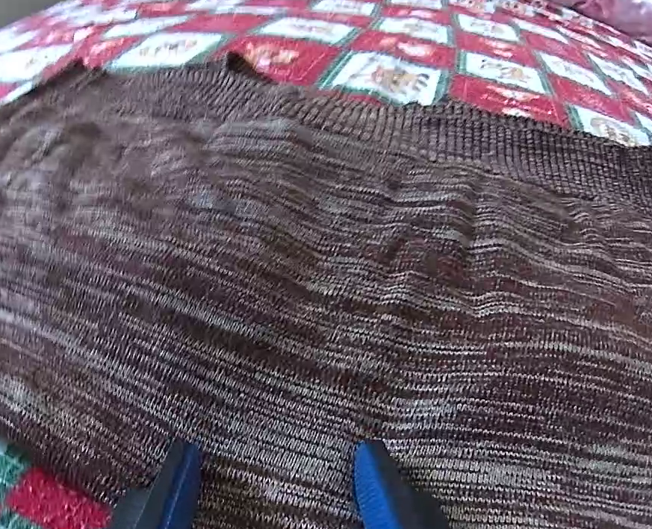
The distance from the camera to the spot at pixel (644, 151) is twenty-one centimetres.
From the viewpoint of this photo, the spot at pixel (149, 295) is fourteen centimetres away.
A string stretched from the spot at pixel (455, 351) to the spot at pixel (450, 528) would measure seven centimetres.
Looking through the camera, the spot at pixel (592, 172) is about twenty-one centimetres away.
